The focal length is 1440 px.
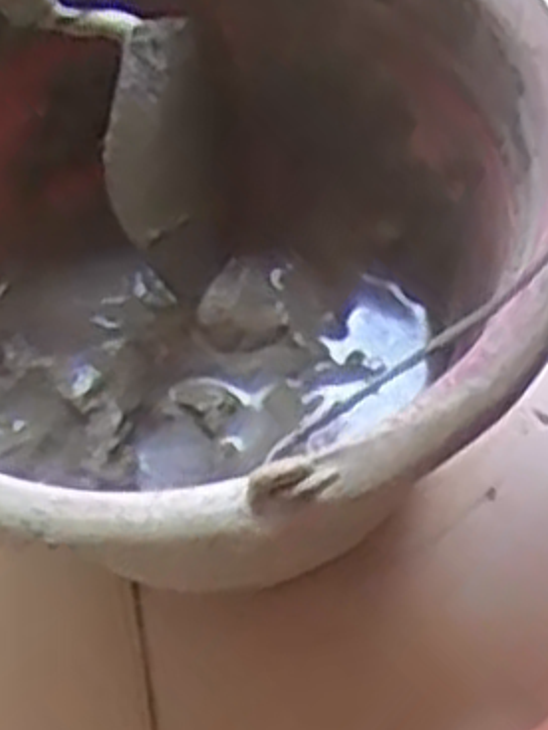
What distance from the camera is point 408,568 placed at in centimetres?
52.3

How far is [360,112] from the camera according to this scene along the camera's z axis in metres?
0.522

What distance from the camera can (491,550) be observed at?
0.533m

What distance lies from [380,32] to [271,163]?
0.066 m

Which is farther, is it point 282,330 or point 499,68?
point 282,330

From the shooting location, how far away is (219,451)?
0.515 m

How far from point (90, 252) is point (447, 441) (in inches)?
8.84

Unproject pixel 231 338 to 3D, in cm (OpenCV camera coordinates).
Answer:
(-1.6, -1.0, 53.1)

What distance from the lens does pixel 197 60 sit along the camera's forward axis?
1.682 ft

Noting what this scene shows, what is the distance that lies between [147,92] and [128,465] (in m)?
0.130

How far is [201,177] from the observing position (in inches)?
20.64

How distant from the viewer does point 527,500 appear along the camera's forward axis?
53.8 centimetres

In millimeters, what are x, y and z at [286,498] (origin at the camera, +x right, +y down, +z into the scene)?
(3, 34, 367)

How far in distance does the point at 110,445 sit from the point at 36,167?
0.110m

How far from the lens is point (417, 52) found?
0.485 m

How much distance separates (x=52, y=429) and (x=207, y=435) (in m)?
0.056

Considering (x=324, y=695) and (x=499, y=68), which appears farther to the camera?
(x=324, y=695)

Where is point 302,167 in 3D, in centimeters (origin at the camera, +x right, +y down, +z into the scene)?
(1.0, -7.3, 53.3)

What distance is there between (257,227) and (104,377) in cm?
8.1

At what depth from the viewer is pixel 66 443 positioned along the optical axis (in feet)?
1.672
